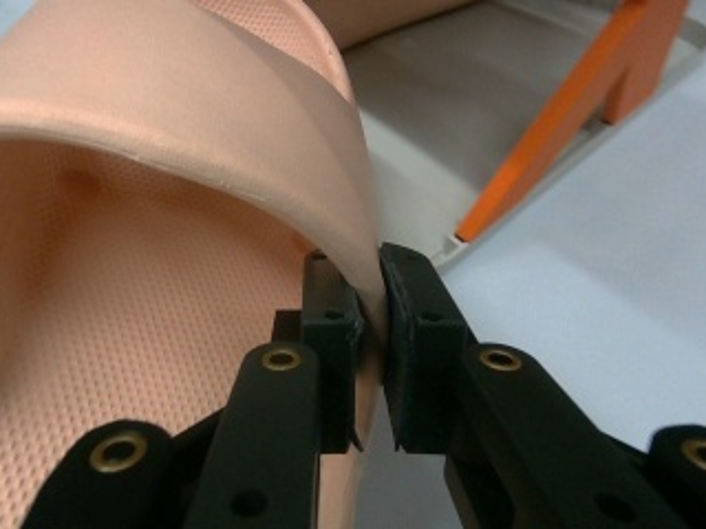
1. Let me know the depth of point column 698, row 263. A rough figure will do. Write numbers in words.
twenty-one centimetres
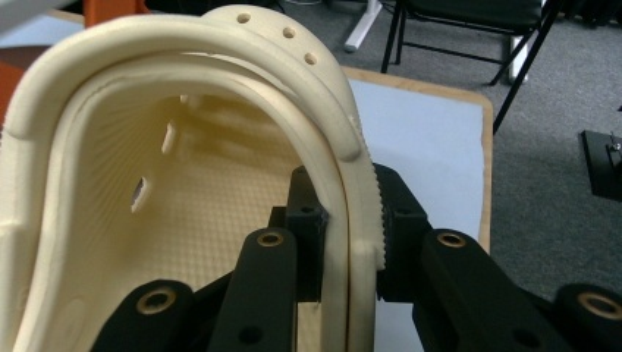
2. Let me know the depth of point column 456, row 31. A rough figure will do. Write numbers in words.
one hundred fifty-eight centimetres
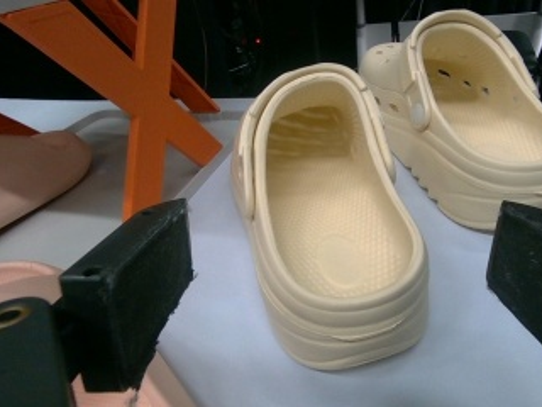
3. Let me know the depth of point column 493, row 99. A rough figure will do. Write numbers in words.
twenty-nine centimetres
